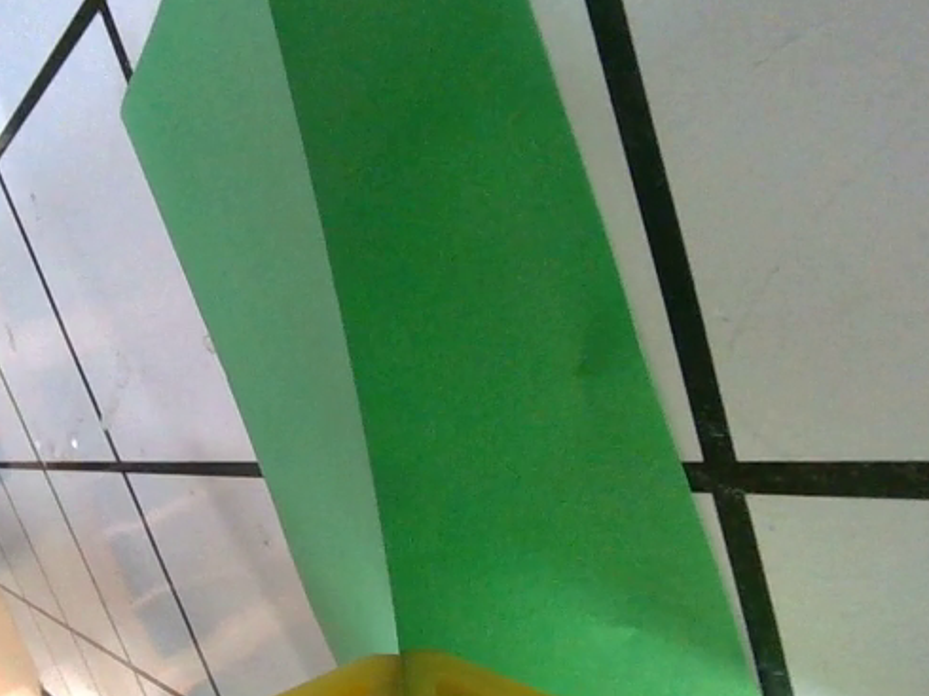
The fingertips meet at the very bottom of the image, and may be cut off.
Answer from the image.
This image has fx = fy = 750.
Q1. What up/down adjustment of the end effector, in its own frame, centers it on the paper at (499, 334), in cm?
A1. 4.1 up

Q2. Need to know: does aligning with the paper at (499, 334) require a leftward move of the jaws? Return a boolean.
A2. False

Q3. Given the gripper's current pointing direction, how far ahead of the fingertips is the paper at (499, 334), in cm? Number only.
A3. 1.7

